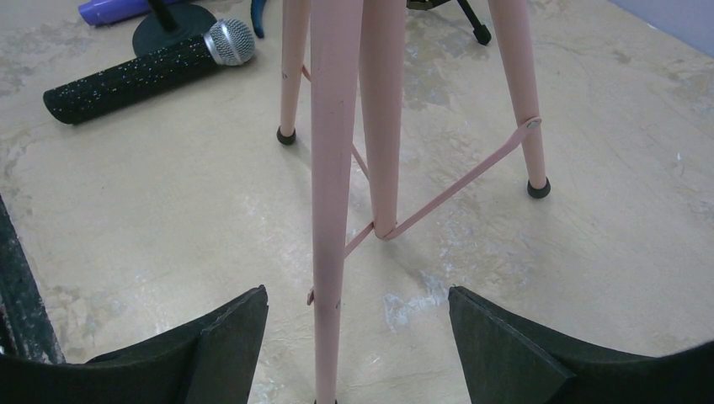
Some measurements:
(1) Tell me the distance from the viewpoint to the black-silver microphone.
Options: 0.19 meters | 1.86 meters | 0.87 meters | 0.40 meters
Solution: 0.40 meters
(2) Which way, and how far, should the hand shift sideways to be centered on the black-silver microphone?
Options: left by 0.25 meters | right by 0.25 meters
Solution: left by 0.25 meters
